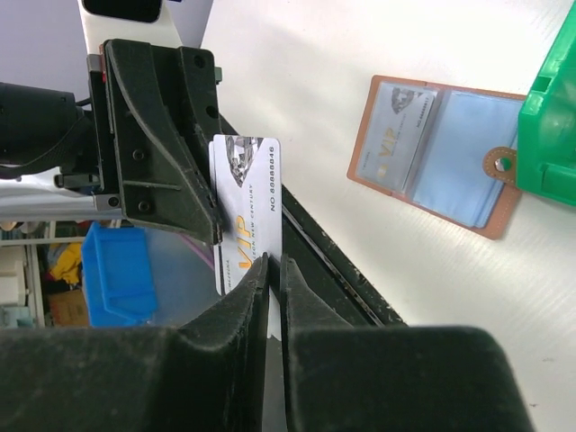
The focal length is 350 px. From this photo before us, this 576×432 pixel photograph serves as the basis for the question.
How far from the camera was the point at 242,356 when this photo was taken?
7.4cm

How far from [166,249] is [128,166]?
23.84 inches

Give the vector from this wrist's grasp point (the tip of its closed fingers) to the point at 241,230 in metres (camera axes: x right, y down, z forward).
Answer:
(-0.016, -0.014, 0.012)

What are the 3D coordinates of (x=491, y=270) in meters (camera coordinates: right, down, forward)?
(0.155, 0.040, 0.269)

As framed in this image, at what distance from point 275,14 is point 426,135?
292mm

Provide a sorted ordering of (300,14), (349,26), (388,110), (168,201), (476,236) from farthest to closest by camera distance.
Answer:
1. (300,14)
2. (349,26)
3. (388,110)
4. (476,236)
5. (168,201)

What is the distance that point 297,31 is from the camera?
0.432m

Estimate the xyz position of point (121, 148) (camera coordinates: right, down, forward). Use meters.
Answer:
(-0.091, -0.037, 0.190)

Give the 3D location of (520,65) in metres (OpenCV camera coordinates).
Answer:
(0.165, -0.110, 0.250)

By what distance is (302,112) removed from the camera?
0.428 metres

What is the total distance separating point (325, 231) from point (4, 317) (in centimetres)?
231.9

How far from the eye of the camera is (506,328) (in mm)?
262

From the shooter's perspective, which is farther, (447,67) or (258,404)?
(447,67)

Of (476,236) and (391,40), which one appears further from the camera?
(391,40)

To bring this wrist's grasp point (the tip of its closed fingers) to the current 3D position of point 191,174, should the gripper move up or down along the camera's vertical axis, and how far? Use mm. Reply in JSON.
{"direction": "up", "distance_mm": 41}

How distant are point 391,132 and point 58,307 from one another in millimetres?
2479

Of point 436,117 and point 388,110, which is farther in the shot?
point 388,110

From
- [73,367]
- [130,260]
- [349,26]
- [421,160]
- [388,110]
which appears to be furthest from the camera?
[130,260]

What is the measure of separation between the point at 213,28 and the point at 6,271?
7.711 ft

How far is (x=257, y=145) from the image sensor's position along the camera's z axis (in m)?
0.147

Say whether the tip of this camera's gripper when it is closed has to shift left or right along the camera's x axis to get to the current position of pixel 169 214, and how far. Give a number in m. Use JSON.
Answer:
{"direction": "left", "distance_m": 0.059}

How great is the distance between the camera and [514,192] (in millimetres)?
252

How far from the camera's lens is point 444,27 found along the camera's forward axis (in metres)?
0.292

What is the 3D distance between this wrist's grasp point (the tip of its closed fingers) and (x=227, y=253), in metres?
0.034

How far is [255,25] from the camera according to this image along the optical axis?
1.637 feet

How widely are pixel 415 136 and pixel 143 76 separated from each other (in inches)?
8.77

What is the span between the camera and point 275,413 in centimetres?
47.6
